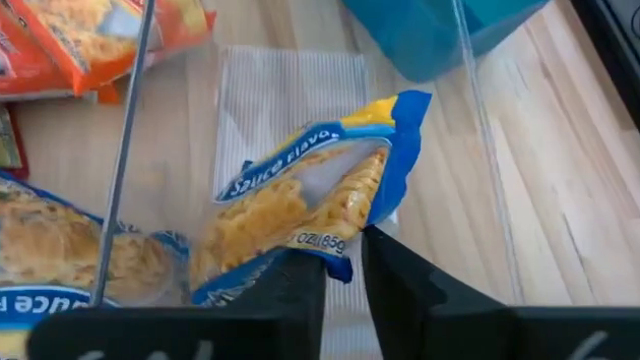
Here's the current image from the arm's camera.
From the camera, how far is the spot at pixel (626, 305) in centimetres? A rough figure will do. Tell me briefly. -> 25 cm from the camera.
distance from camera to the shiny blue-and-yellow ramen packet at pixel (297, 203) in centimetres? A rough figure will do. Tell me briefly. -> Looks like 10 cm.
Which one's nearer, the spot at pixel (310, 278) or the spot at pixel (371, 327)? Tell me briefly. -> The spot at pixel (310, 278), by the look of it.
